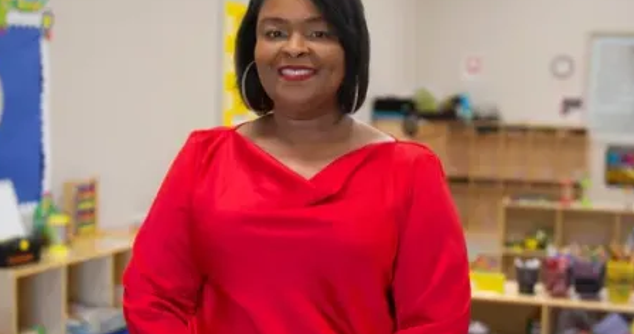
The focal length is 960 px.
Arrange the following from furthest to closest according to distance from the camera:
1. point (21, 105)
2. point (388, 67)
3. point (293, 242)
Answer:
point (388, 67)
point (21, 105)
point (293, 242)

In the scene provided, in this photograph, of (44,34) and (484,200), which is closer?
(44,34)

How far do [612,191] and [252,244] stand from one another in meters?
8.21

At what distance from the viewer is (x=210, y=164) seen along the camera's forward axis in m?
1.52

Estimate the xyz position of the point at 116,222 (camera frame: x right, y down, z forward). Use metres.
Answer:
(-1.00, 0.28, 4.79)

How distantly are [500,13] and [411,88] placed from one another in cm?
113

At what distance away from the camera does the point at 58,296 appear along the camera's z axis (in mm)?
3817

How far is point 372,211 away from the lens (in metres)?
1.43

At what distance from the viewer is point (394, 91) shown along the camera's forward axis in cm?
902

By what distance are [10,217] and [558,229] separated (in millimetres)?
4063

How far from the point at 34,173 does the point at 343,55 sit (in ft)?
9.78

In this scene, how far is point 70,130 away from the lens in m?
4.40

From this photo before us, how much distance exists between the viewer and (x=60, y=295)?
12.5 ft

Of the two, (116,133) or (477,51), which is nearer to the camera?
(116,133)

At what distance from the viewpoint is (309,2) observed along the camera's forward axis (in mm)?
1456

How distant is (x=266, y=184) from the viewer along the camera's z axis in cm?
147

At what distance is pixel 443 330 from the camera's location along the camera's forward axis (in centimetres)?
144

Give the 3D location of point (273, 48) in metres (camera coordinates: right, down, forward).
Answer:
(-0.07, -0.18, 1.47)

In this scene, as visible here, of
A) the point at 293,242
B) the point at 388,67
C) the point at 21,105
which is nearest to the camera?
the point at 293,242

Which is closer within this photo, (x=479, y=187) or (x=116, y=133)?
(x=116, y=133)

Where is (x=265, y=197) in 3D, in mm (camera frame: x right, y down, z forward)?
(-78, 46, 1451)

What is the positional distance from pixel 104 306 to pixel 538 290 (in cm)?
189

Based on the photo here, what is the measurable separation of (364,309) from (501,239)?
541 centimetres
